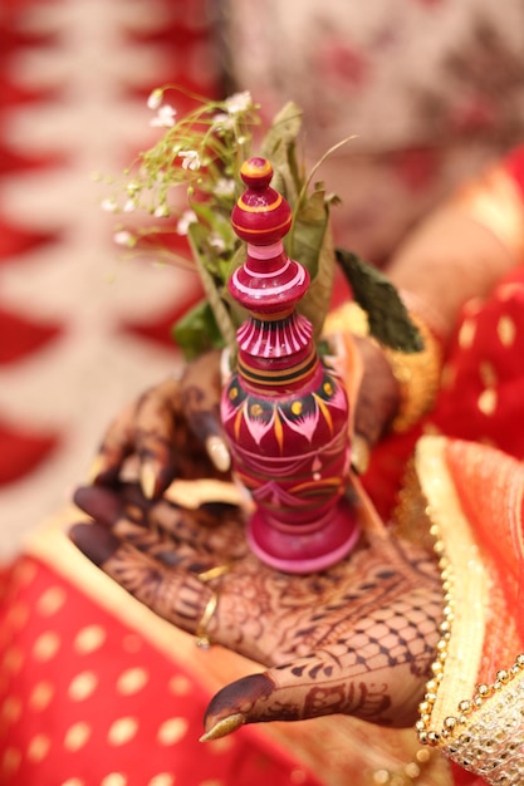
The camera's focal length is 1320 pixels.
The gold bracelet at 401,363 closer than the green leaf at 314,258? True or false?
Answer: False.
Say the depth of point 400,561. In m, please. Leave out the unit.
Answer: 0.550
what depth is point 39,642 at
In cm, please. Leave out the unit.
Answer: 62.2
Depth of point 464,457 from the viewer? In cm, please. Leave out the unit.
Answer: 55.7
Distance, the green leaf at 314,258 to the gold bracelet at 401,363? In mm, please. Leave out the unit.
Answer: 152
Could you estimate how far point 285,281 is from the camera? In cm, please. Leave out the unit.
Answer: 46.5
